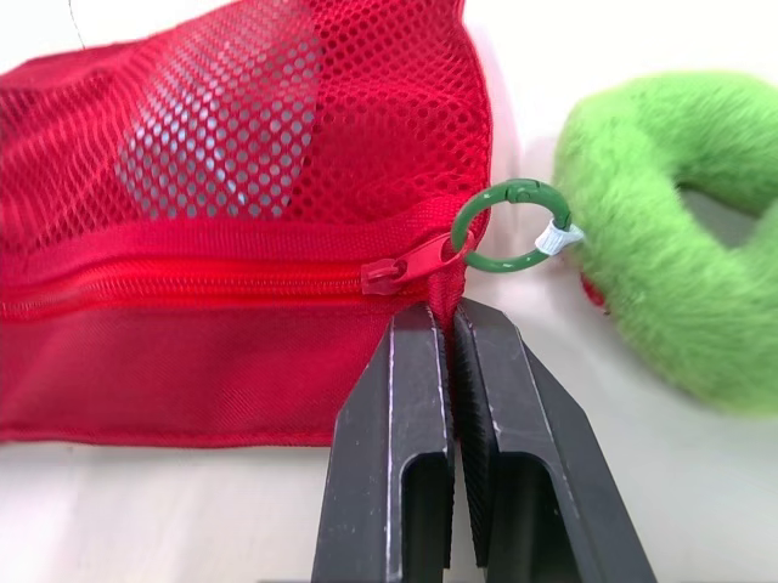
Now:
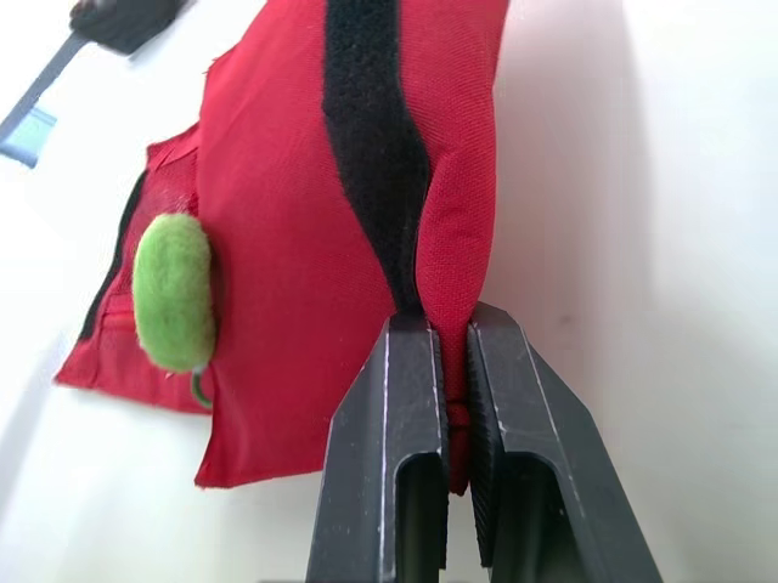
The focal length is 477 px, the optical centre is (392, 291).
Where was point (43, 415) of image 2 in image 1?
out of view
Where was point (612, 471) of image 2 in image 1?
on the gripper
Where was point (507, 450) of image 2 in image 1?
on the gripper
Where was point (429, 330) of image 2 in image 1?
on the gripper
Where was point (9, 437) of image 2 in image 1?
out of view
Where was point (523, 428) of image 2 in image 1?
on the gripper
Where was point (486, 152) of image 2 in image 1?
moved
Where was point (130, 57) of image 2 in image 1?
out of view
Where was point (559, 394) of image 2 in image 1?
on the gripper
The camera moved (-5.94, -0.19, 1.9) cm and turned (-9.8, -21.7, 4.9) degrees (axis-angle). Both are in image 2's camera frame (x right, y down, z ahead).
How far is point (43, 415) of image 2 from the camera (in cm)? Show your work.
Match in image 1: out of view, so can't triangulate
Depth by eye ≈ 30.4 cm
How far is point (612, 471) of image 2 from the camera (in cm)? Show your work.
Match in image 1: it moves with the camera, so can't triangulate
Depth by eye ≈ 5.8 cm
